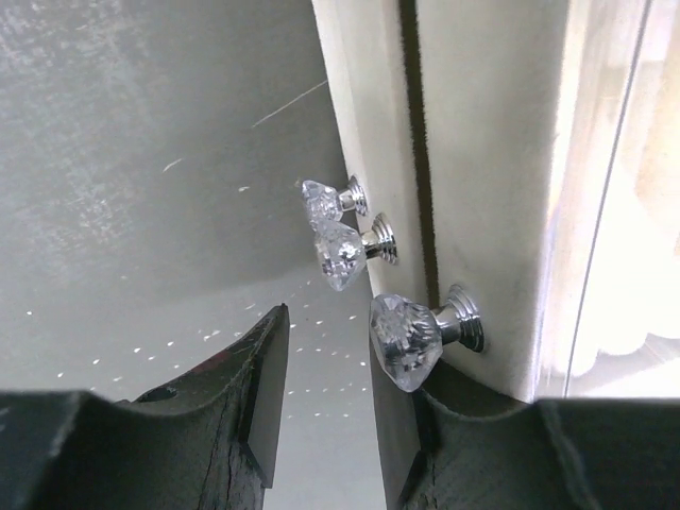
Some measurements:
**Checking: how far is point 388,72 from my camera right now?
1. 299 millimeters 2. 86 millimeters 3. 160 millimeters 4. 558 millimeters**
2. 86 millimeters

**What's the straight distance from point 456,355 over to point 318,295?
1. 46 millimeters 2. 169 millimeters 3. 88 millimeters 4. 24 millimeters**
3. 88 millimeters

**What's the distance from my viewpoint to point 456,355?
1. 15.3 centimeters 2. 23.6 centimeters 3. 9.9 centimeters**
3. 9.9 centimeters

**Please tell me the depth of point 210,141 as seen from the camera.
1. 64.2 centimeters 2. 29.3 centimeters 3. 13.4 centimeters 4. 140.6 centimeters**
3. 13.4 centimeters

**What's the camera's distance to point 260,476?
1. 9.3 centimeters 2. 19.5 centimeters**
1. 9.3 centimeters

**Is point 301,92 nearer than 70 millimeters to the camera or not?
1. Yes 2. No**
2. No

